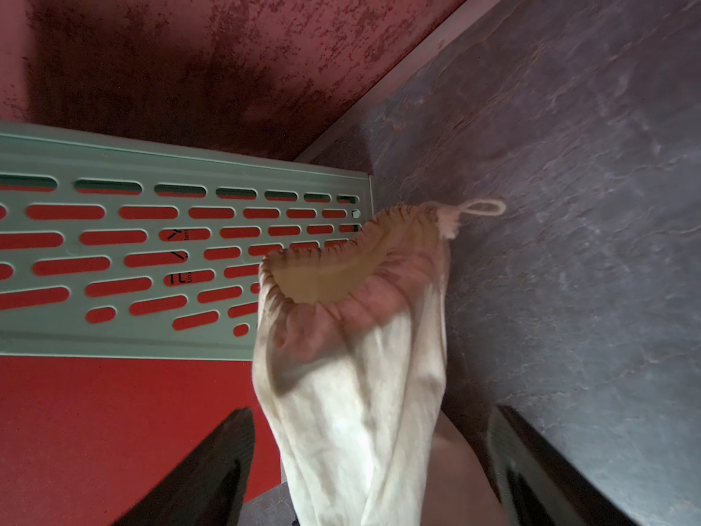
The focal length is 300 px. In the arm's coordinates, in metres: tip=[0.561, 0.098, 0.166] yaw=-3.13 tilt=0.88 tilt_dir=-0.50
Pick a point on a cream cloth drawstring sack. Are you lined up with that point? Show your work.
Cream cloth drawstring sack: at (351, 336)
Spot straight below the gripper: (532, 327)
Gap right in the picture ≈ -0.006 m
Gap up in the picture ≈ 0.027 m (as if seen from straight overhead; perspective puts the point's pixel below the landing spot)
Picture right, in the arm's axes = (cos(yaw), sin(yaw)) = (cos(-3.13), sin(-3.13)) = (-1.000, -0.012)
Picture up, in the arm's axes = (-sin(yaw), cos(yaw)) = (0.012, -1.000)
Move = gap right × picture right + gap up × picture up = -0.006 × (-1.000, -0.012) + 0.027 × (0.012, -1.000) = (0.006, -0.027) m
Goal = tip + move = (0.561, 0.098) + (0.006, -0.027) = (0.567, 0.071) m
Length of the move = √(0.006² + (-0.027)²) = 0.028 m
Lined up (within 0.02 m)? 0.028 ≥ 0.02, so no
